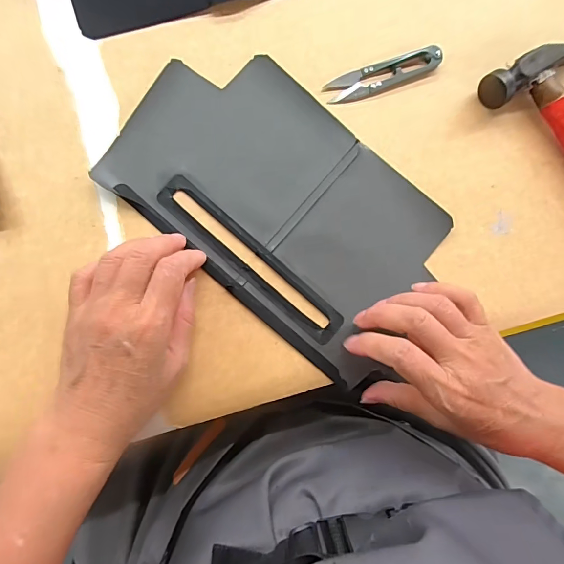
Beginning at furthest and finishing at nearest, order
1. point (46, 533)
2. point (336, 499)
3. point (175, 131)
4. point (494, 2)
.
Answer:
point (494, 2), point (175, 131), point (336, 499), point (46, 533)

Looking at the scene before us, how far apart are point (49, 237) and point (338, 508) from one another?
0.958 feet

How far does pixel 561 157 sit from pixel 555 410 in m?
0.216

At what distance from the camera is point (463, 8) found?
0.336 m

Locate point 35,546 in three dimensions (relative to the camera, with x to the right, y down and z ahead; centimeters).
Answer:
(-13.6, 14.6, 21.2)

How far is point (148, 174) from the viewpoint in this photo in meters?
0.303

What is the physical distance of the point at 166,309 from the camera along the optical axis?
249 millimetres

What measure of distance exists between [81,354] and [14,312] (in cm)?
9.2

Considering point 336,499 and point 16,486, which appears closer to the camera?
point 16,486

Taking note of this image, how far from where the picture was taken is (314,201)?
1.024ft

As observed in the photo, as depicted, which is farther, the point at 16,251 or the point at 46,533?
the point at 16,251

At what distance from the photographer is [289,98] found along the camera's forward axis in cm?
31.4

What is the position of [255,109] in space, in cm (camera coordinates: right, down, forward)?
(-2.1, -14.0, 31.3)

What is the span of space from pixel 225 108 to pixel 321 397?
0.272 meters

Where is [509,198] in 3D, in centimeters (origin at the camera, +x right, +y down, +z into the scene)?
(19.4, -7.2, 32.9)

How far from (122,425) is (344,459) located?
171mm

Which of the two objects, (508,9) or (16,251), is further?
(508,9)

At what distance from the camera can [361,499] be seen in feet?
0.890

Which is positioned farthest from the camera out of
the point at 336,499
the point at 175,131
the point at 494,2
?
the point at 494,2

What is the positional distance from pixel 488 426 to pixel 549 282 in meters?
0.146

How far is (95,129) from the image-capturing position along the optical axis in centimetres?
30.1

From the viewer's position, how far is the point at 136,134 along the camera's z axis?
304 mm

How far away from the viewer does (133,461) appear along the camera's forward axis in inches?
15.64
